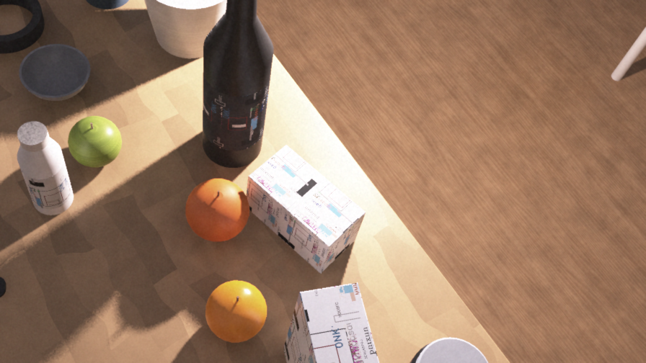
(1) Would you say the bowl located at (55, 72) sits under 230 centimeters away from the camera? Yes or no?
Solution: yes
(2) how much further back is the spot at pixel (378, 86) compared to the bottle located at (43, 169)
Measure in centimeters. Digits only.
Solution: 113.7
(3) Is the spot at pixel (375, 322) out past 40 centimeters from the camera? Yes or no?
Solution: yes
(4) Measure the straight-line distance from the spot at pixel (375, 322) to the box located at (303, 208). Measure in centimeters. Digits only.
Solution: 15.7
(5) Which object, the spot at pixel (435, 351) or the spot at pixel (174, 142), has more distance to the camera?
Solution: spot at pixel (174, 142)
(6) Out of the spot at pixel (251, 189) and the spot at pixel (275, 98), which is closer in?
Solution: spot at pixel (251, 189)
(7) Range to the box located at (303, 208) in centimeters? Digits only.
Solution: 88.6
